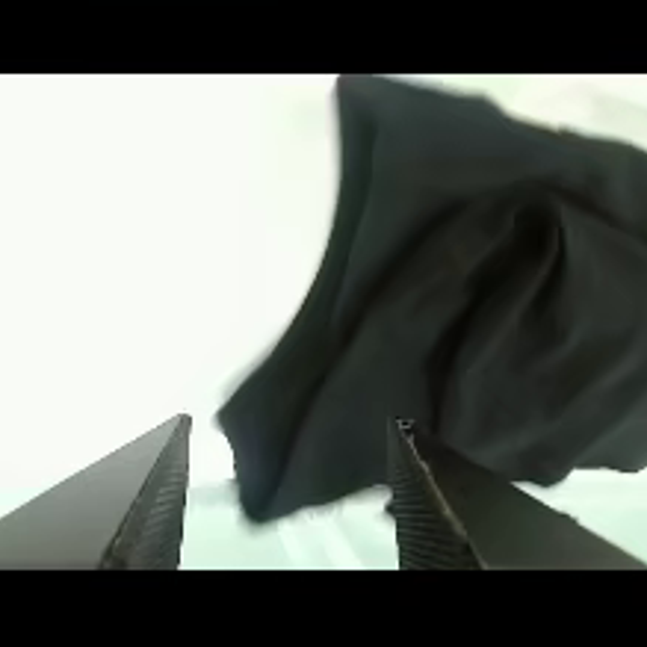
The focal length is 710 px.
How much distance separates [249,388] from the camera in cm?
28.4

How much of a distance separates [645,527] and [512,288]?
0.287 metres

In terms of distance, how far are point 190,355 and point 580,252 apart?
0.580 ft

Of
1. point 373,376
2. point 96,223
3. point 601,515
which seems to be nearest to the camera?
point 96,223

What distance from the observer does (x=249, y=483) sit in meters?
0.312

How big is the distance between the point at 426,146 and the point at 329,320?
0.249ft

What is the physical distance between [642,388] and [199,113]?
11.28 inches

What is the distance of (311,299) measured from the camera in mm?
274

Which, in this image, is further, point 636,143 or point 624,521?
point 624,521

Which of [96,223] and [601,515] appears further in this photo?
[601,515]

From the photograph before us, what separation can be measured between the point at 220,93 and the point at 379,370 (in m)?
0.136

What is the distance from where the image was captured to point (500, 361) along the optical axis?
333 mm

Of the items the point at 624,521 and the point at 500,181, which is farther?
the point at 624,521

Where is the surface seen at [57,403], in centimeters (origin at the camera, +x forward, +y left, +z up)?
(24.9, 9.4, -2.8)

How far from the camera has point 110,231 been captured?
0.224m

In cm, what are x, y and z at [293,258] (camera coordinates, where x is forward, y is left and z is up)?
(26.1, 1.1, 2.4)

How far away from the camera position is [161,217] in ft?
0.753

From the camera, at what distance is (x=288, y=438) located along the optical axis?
30.3 centimetres

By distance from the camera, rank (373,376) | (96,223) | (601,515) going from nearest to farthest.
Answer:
1. (96,223)
2. (373,376)
3. (601,515)

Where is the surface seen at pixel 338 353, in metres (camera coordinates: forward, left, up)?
(0.290, -0.006, -0.012)

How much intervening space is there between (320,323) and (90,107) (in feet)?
0.392

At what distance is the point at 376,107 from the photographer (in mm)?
237

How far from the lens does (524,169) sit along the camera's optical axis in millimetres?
283
